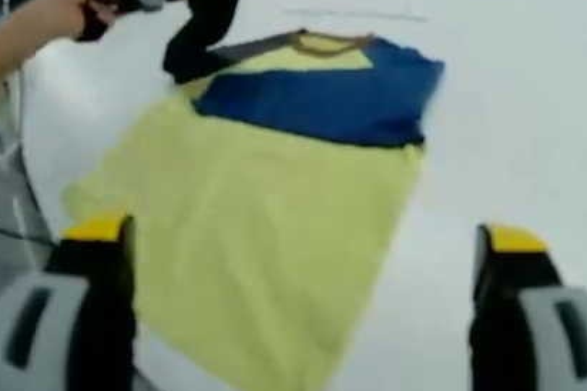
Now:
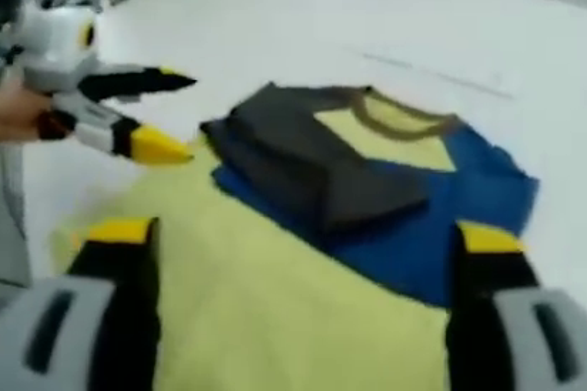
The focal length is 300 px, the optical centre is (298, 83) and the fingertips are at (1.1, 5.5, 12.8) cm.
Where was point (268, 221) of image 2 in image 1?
[240, 123]
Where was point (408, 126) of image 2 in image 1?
[335, 47]
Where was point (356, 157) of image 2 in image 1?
[297, 73]
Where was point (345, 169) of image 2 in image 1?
[290, 82]
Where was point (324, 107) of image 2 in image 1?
[269, 48]
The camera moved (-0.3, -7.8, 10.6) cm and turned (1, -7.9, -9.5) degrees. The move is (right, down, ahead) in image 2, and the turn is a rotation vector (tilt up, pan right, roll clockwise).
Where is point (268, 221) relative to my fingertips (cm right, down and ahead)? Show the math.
In image 1: (240, 123)
Lens distortion: too large to triangulate
Estimated depth ≈ 24.3 cm
Right of the camera ≈ -2.7 cm
Down from the camera ≈ 12.1 cm
Offset = (right, down, depth) - fingertips = (-2.7, 12.1, 24.3) - (1.1, 5.5, 12.8) = (-3.8, 6.6, 11.5) cm
Between the fingers? no
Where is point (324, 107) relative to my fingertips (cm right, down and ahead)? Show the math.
In image 1: (269, 48)
Lens distortion: small
Corrected for the turn = (269, 48) rotated by (-1, 7.9, 9.5) degrees = (316, 52)
Disparity in y = 52 - 107 = -55 px
Pixels from centre = 52 - 83 = -31 px
Depth = (focal length * move down - pixels from centre * move ahead) / disparity = (300 * (-7.8) - (-31) * 10.6) / (-55) = (-2340 - (-328.6)) / (-55) = -2011.4 / (-55) = 36.6 cm
Right of the camera = (x - centre x) * depth / focal length = (324 - 298) * 36.6 / 300 = 3.2 cm
Down from the camera = (y - centre y) * depth / focal length = (107 - 83) * 36.6 / 300 = 2.9 cm
Offset = (right, down, depth) - fingertips = (3.2, 2.9, 36.6) - (1.1, 5.5, 12.8) = (2.1, -2.6, 23.8) cm
Between the fingers? no
